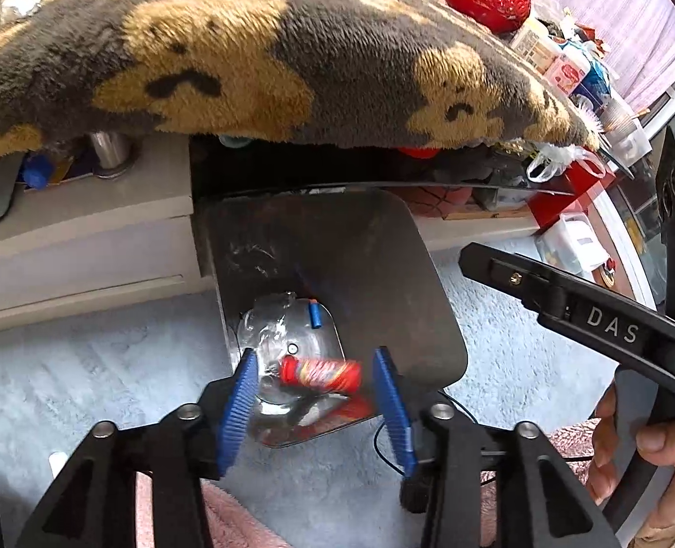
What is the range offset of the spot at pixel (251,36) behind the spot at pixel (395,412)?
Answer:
2.2 cm
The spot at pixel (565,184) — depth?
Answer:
57.9 cm
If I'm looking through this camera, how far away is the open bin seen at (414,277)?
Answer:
29.8 cm
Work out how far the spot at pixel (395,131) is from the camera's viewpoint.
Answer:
20.9 cm
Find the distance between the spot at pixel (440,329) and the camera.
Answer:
26.5 cm
